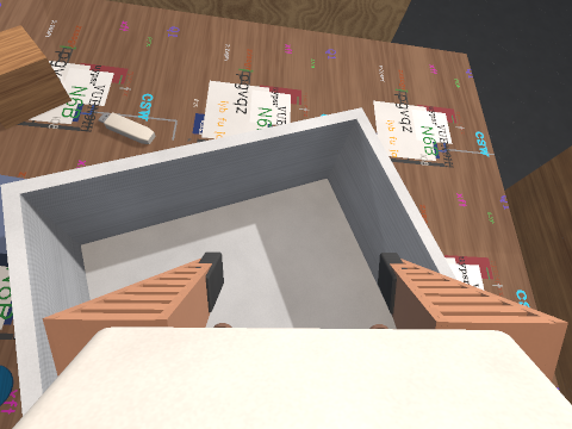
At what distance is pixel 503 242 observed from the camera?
0.290m

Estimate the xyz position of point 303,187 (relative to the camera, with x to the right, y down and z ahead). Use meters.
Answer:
(0.015, -0.022, 0.281)

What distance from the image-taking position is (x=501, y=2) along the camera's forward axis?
1.795 meters

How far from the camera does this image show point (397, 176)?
206mm

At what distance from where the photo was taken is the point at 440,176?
1.014 feet

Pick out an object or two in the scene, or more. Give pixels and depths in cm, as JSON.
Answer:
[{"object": "plug", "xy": [128, 128], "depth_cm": 27.6}, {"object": "bin", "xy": [229, 198], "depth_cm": 25.6}]

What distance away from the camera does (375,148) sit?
212 mm

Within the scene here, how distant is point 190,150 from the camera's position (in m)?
0.193

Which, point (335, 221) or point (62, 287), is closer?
point (62, 287)

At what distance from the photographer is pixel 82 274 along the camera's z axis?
225mm

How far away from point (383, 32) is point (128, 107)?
1.659 feet

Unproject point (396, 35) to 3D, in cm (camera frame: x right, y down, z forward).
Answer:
(50.3, -81.3, 156.8)

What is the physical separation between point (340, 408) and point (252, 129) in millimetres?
272

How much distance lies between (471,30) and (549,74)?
1.375 feet

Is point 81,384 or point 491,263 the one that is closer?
point 81,384

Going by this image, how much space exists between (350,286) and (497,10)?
2.140 m

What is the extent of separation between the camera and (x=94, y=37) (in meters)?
0.319

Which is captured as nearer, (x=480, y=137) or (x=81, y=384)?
(x=81, y=384)
